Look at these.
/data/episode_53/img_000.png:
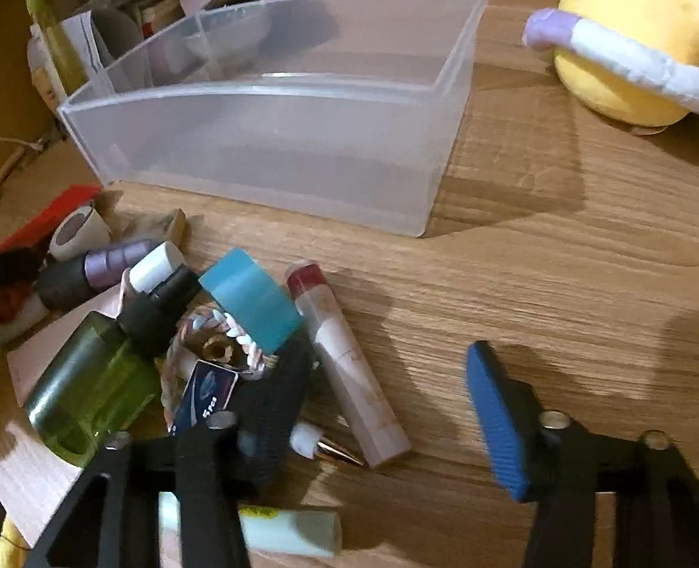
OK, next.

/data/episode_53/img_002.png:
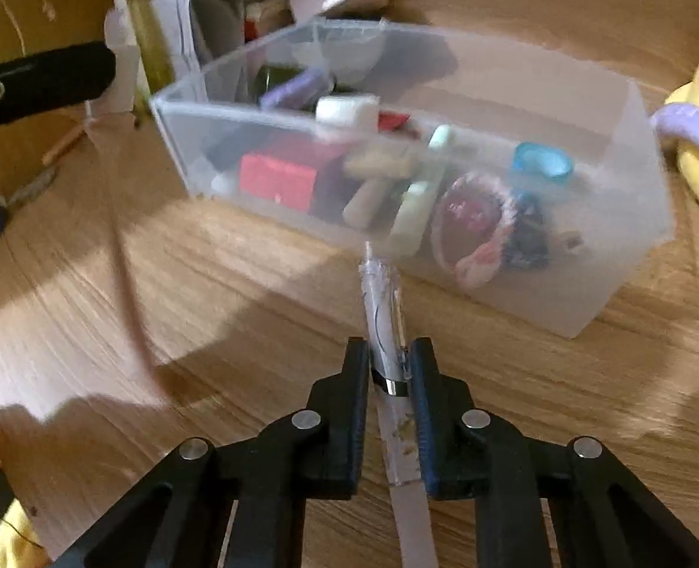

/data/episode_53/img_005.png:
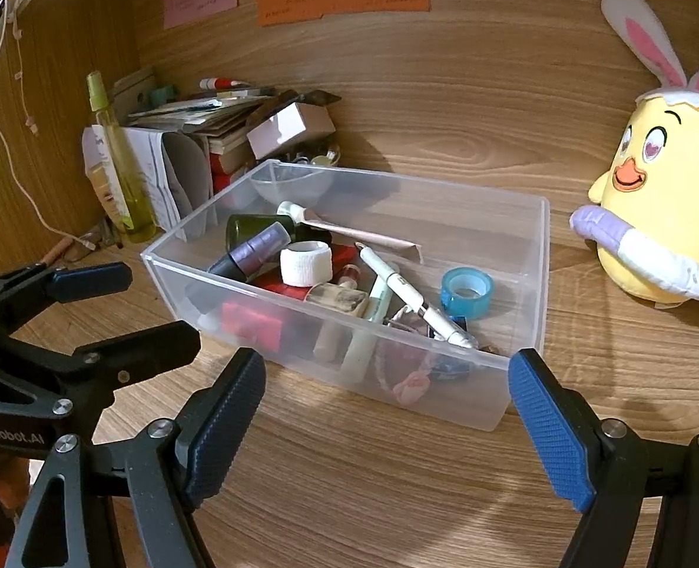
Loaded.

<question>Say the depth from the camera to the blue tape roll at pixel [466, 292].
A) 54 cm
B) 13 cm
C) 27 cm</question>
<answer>C</answer>
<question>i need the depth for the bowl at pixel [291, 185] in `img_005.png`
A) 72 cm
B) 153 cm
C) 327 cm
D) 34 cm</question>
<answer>D</answer>
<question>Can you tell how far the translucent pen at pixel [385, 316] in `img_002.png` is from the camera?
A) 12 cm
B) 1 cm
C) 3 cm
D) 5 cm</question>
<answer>A</answer>
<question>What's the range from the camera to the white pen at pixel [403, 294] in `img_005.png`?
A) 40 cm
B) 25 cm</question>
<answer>B</answer>
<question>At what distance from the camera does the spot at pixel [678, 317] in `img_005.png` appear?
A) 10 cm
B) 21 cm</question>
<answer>B</answer>
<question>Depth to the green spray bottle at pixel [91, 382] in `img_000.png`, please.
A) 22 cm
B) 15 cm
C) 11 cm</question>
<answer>C</answer>
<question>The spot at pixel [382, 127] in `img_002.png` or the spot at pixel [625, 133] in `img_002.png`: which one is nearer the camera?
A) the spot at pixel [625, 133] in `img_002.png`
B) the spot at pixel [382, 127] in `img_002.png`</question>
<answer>A</answer>
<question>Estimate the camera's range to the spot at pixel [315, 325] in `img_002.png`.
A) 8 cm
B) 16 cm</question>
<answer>B</answer>
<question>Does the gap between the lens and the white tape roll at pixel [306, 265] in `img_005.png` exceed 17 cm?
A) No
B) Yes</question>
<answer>B</answer>
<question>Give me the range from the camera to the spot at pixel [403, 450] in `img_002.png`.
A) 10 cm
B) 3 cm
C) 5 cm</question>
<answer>A</answer>
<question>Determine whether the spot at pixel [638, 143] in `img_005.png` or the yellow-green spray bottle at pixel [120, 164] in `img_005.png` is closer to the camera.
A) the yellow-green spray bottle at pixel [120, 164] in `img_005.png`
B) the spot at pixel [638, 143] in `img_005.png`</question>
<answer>B</answer>
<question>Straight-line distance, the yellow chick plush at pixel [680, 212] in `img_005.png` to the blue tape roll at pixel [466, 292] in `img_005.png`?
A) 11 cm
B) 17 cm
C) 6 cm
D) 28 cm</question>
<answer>B</answer>
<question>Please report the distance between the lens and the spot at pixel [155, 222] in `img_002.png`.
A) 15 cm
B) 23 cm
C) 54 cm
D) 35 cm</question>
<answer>B</answer>
